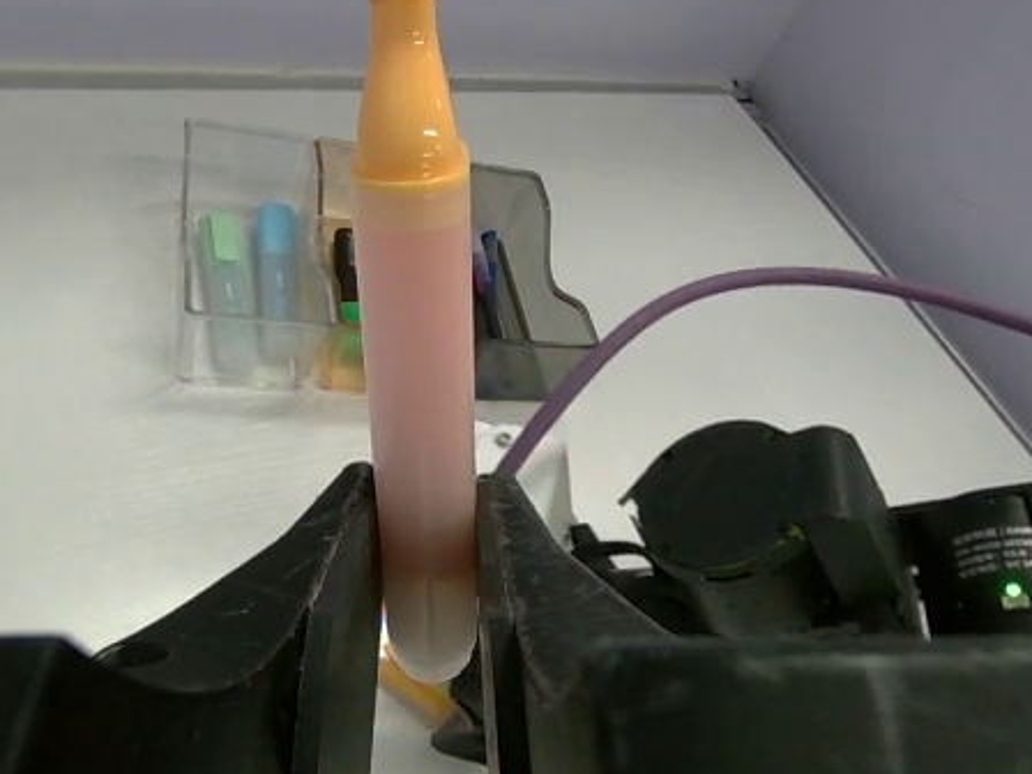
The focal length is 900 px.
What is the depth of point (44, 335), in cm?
49.3
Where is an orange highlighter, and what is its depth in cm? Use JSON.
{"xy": [411, 162], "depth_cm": 9.7}
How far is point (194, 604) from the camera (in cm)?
8.6
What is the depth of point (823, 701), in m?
0.033
